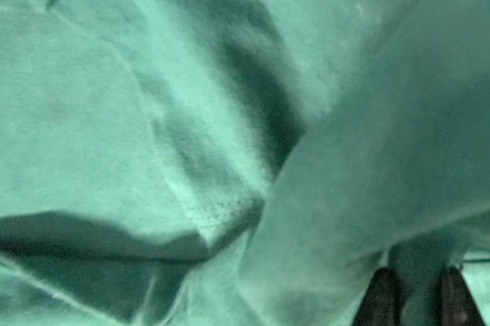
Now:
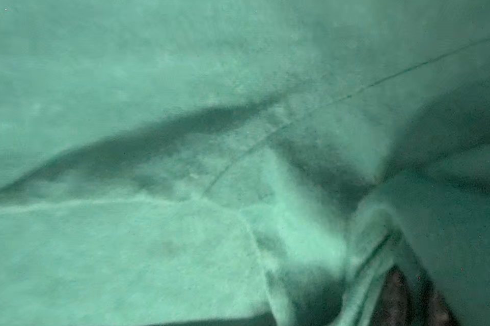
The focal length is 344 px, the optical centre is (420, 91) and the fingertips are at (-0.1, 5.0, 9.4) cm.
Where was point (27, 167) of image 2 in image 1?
out of view
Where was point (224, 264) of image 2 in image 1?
[113, 121]
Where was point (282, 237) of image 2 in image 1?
[168, 80]
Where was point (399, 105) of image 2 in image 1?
out of view
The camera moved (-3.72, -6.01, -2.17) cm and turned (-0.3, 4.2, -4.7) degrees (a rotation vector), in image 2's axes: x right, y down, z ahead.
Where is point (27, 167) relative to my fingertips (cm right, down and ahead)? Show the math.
In image 1: out of view, so can't triangulate
Depth by eye ≈ 11.9 cm
Right of the camera = (x - centre x) · depth / focal length = (27 - 420) · 11.9 / 344 = -13.6 cm
Down from the camera = (y - centre y) · depth / focal length = (167 - 91) · 11.9 / 344 = 2.6 cm
Offset = (right, down, depth) - fingertips = (-13.6, 2.6, 11.9) - (-0.1, 5.0, 9.4) = (-13.5, -2.4, 2.5) cm
If I closed now, would that point be between the fingertips? no
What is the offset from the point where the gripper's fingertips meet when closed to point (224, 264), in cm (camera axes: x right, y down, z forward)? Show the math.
In image 1: (113, 121)
Lens distortion: small
Corrected for the turn = (113, 121) rotated by (0.3, -4.2, 4.7) degrees = (63, 93)
Parallax in y = 93 - 264 = -171 px
Pixels from centre = 93 - 91 = 2 px
Depth = (focal length · move down - pixels from centre · move ahead) / parallax = (344 · (-6.01) - 2 · (-2.17)) / (-171) = (-2067.44 - (-4.34)) / (-171) = -2063.1 / (-171) = 12.1 cm
Right of the camera ≈ -6.9 cm
Down from the camera ≈ 5.7 cm
Offset = (right, down, depth) - fingertips = (-6.9, 5.7, 12.1) - (-0.1, 5.0, 9.4) = (-6.8, 0.7, 2.7) cm
If I closed now, would that point be between the fingertips? no
